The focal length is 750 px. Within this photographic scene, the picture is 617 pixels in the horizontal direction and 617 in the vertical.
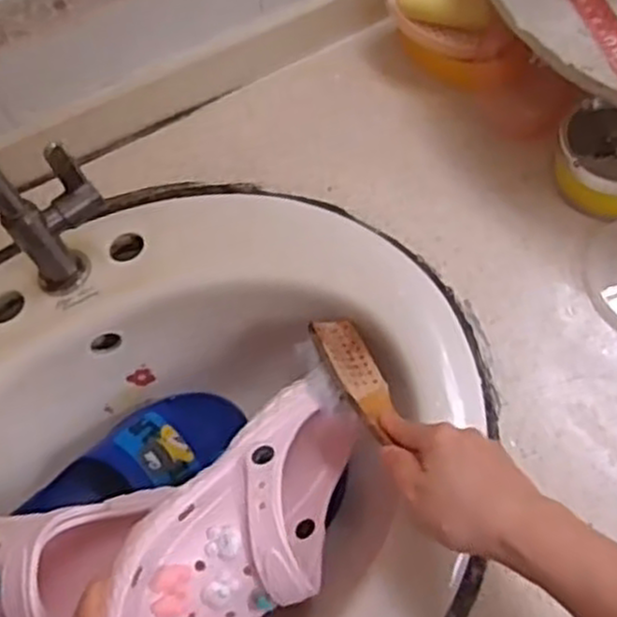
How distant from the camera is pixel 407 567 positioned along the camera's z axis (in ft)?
1.664

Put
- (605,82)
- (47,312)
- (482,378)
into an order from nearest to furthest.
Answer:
(605,82), (482,378), (47,312)

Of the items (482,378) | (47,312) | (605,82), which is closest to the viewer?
(605,82)

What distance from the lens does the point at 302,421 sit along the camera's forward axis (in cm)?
55.3

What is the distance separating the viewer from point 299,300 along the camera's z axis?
63.4cm

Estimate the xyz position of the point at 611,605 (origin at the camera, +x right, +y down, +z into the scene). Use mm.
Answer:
(146, 140, 368)

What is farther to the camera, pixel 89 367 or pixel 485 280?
pixel 89 367

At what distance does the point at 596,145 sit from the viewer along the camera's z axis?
23.60 inches

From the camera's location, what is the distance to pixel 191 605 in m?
0.499

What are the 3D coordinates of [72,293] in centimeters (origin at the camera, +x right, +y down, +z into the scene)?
(-18.9, -1.6, 64.5)

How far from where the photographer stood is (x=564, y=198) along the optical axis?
0.622 m

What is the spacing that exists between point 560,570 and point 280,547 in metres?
0.182

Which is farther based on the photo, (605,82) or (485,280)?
(485,280)

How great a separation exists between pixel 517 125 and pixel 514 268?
0.138m

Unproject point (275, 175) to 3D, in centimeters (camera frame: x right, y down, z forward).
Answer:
(-2.9, -12.4, 68.8)

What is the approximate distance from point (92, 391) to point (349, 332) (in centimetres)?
23.0

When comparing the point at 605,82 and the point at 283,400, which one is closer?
the point at 605,82

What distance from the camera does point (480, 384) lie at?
561 mm

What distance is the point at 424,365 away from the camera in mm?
570

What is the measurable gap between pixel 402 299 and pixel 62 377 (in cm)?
28.5

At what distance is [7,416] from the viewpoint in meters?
0.640

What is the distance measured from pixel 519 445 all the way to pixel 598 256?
0.564 feet

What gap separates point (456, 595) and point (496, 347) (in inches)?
6.84
